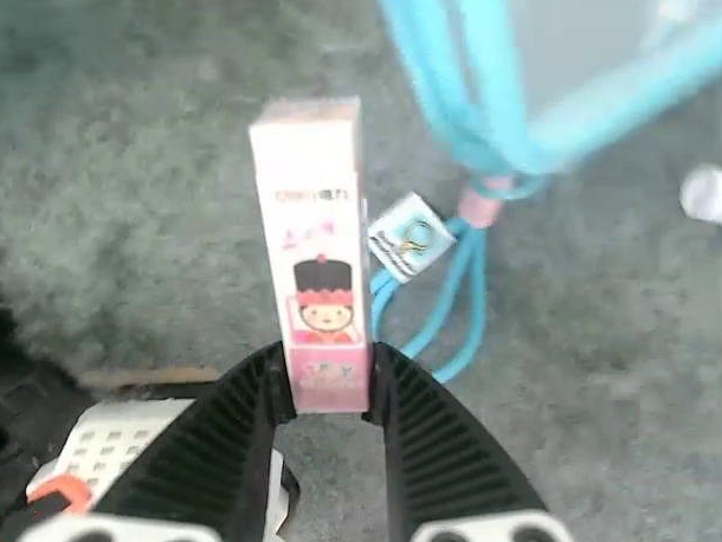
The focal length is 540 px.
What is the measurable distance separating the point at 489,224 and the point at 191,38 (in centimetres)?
13.4

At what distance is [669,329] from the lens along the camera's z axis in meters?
0.25

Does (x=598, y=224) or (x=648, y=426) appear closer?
(x=598, y=224)

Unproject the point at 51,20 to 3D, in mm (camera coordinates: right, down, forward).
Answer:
(-108, -87, 185)

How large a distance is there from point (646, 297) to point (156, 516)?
226 mm

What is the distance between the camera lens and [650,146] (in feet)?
0.72

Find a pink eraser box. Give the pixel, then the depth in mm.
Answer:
(320, 276), 105 mm

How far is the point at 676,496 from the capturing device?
277 mm

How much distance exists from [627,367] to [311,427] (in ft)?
0.48

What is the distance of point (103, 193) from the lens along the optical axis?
206mm

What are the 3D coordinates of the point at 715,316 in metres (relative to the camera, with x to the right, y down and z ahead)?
(0.159, 0.020, 0.245)

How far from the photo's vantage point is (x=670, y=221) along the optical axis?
0.756 feet

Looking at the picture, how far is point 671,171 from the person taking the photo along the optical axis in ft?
0.73

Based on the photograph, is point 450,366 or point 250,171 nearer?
point 250,171

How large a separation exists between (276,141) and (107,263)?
0.15m

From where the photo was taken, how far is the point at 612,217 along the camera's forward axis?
0.23 meters

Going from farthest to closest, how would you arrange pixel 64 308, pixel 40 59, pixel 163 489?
1. pixel 64 308
2. pixel 40 59
3. pixel 163 489

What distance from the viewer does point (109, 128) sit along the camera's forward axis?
198 mm
